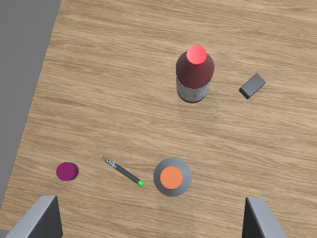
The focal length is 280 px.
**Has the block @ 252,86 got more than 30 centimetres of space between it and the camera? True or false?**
True.

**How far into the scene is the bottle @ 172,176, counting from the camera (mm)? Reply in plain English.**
Measured from the camera, the bottle @ 172,176 is 380 millimetres away.

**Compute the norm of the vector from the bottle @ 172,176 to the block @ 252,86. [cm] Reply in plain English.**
The estimated distance from the block @ 252,86 to the bottle @ 172,176 is 28.6 centimetres.

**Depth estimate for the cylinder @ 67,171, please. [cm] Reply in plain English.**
In this image, the depth of the cylinder @ 67,171 is roughly 55.6 centimetres.

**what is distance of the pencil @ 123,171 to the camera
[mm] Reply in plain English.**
Relative to the camera, the pencil @ 123,171 sits at a depth of 562 millimetres.

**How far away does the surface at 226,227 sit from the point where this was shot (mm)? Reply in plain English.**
Seen from the camera, the surface at 226,227 lies at a depth of 536 millimetres.

